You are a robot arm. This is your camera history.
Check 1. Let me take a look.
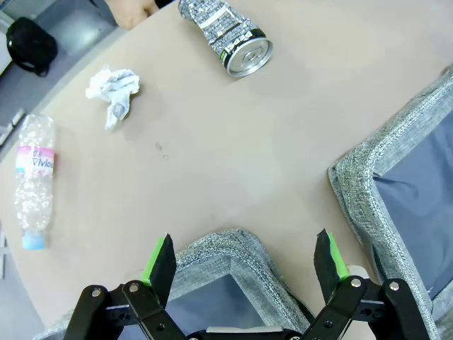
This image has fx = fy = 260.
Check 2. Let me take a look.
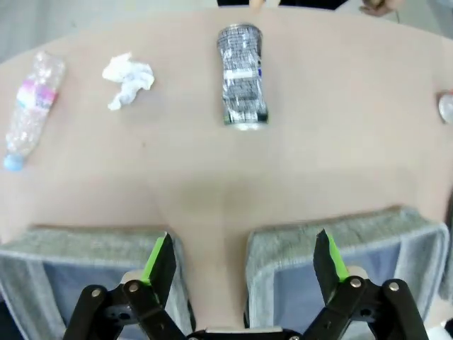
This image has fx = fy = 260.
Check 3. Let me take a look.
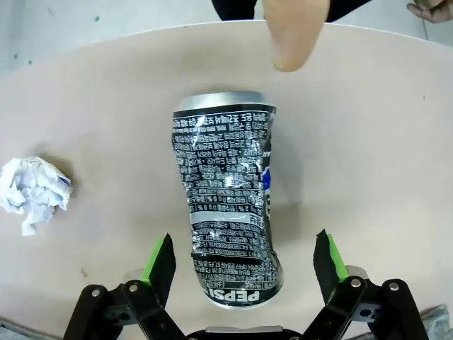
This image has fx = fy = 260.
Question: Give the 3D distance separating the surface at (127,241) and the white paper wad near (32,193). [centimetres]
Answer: 8

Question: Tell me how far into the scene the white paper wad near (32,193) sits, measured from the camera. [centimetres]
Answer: 13

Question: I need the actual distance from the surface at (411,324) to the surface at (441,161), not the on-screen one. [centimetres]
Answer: 16

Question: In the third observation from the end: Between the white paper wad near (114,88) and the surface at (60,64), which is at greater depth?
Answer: surface at (60,64)

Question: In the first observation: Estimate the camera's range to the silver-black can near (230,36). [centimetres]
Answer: 21

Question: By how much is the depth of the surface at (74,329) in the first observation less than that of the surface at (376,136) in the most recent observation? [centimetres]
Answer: 9

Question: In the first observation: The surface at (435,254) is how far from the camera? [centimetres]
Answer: 20

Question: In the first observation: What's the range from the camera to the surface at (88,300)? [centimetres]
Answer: 8

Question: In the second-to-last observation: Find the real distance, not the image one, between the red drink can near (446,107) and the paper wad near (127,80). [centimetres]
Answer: 47

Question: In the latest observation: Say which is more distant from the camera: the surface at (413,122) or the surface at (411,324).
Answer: surface at (413,122)

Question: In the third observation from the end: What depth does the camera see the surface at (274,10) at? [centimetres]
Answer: 26

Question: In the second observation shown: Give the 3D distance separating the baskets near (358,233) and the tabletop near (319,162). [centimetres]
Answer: 10

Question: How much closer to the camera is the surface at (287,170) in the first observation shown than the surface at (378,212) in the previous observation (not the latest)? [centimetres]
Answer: 9

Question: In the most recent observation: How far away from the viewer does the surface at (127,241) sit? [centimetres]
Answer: 17

